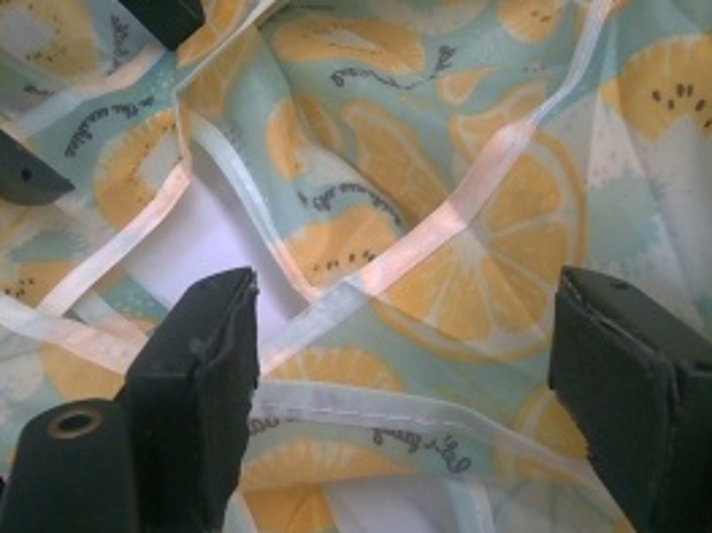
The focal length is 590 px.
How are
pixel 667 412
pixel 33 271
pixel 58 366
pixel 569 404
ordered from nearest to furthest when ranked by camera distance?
pixel 667 412 < pixel 569 404 < pixel 58 366 < pixel 33 271

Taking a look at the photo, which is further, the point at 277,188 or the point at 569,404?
the point at 277,188

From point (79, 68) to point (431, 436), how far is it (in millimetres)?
163

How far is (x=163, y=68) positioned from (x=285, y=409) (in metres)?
0.121

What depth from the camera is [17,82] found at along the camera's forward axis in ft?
0.639

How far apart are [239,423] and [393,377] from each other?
6.0 centimetres

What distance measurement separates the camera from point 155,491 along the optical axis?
69 millimetres

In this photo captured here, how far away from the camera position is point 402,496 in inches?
5.85

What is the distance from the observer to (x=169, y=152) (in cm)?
18.0

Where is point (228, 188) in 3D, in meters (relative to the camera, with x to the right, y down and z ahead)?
(-0.038, -0.024, 0.178)

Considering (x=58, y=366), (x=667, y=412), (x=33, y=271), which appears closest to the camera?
(x=667, y=412)

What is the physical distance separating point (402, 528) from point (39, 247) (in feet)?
0.418

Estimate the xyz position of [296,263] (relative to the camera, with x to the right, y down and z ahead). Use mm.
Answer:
(-16, -1, 160)

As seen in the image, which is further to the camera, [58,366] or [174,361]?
[58,366]

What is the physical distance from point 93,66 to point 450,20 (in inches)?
4.65

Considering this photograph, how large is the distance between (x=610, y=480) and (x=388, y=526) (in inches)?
3.09

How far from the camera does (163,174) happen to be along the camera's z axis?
0.585 feet

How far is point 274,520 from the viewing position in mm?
146

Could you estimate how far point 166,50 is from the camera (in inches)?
7.61

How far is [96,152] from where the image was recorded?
0.600ft

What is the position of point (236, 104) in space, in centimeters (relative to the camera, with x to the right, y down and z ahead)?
(-3.6, -4.9, 18.0)

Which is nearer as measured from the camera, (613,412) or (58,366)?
(613,412)

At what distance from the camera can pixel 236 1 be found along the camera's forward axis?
0.187 meters
